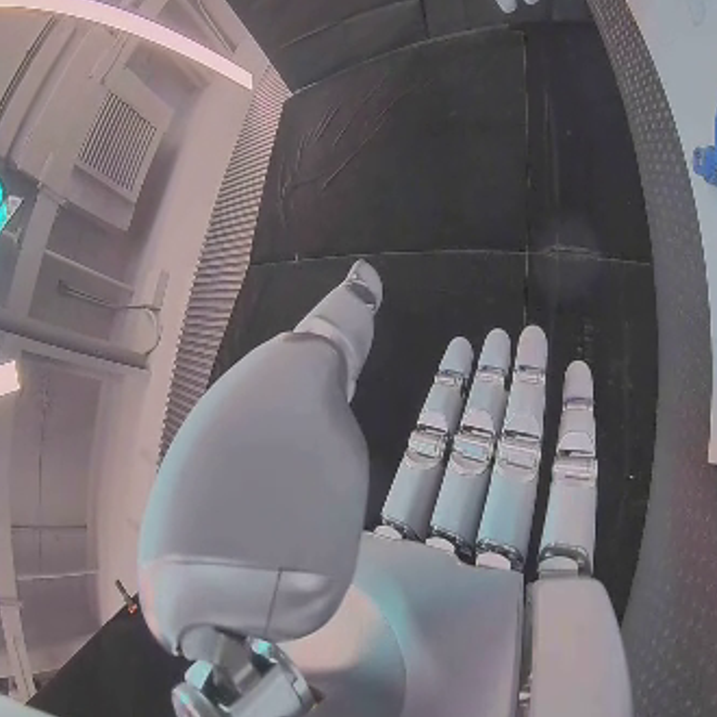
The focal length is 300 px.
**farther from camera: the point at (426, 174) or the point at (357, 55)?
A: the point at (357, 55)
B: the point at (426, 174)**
A

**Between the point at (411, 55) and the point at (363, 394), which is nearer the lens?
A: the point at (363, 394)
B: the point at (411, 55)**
A

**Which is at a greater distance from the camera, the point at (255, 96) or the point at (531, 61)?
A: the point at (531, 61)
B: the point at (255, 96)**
B

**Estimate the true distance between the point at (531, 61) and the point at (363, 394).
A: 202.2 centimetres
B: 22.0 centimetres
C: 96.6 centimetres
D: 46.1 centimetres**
C

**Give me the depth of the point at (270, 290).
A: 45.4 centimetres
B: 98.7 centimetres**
B

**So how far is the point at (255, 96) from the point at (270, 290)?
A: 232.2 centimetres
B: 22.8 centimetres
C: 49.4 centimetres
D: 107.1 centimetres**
D

